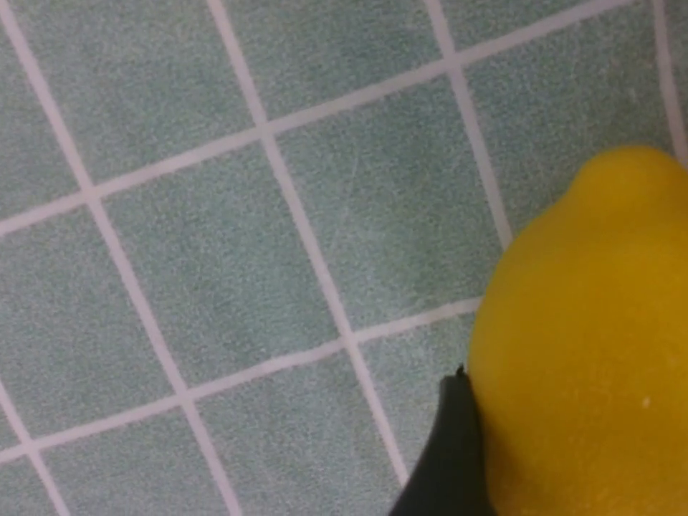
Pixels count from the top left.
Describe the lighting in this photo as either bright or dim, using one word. Dim
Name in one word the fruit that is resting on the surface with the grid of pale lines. Lemon
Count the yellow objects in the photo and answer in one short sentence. There is one yellow object.
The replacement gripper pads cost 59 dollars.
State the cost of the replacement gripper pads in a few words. 59 dollars
Checking: how far is the spot at (340, 464) from the lemon at (654, 344), in millimetres? Write numbers in words. Eighty-six millimetres
